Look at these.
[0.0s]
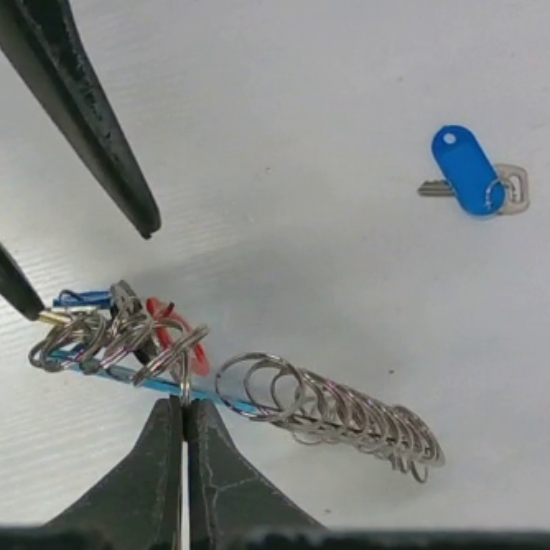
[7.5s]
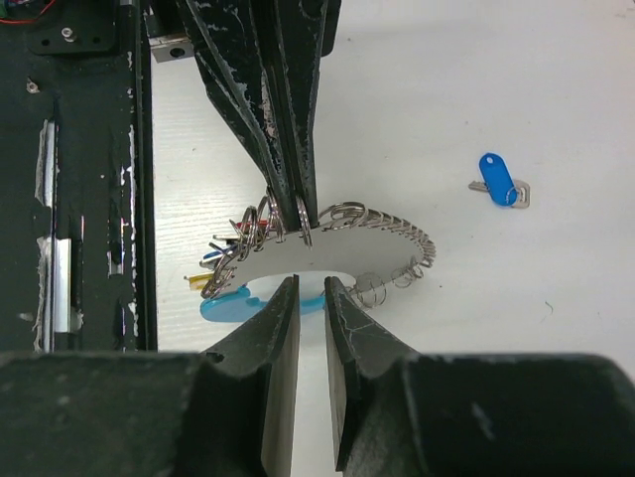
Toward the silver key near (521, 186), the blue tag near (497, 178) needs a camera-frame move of 2.2 centimetres right, 0.6 centimetres down and 0.4 centimetres forward.
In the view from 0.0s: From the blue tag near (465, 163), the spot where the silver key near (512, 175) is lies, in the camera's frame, 2.4 centimetres right, 0.5 centimetres down and 0.2 centimetres forward.
